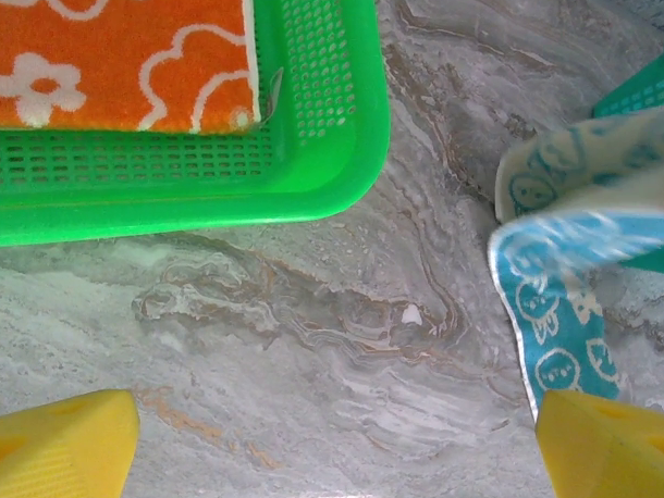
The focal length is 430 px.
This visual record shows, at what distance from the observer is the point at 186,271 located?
1.002 ft

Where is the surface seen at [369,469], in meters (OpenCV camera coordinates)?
(0.031, 0.182, 0.349)

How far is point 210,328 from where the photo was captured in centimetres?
30.9

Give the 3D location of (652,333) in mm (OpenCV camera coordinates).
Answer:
(392, 103, 516)

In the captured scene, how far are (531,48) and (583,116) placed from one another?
0.104 metres

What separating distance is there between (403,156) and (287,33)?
0.467ft

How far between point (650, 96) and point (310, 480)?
18.94 inches

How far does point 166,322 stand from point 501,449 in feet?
1.090

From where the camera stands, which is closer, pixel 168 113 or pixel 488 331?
pixel 168 113

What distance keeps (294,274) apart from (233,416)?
0.376 ft

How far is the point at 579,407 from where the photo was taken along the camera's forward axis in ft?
0.261

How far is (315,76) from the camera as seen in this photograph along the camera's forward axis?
0.307m

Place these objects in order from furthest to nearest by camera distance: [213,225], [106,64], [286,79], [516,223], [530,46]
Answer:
1. [530,46]
2. [516,223]
3. [286,79]
4. [106,64]
5. [213,225]

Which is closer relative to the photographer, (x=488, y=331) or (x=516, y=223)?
(x=516, y=223)

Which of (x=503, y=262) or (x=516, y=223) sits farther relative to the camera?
(x=503, y=262)

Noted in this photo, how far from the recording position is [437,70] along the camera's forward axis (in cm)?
41.5

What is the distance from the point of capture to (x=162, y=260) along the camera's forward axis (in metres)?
0.300

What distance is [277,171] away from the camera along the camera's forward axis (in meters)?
0.333

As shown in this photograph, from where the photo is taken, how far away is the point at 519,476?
0.413 meters

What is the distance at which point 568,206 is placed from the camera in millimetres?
315

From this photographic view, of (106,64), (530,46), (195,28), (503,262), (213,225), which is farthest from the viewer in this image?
(530,46)

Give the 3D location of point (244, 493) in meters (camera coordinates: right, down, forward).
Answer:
(-0.064, 0.178, 0.307)

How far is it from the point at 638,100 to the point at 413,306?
325 millimetres
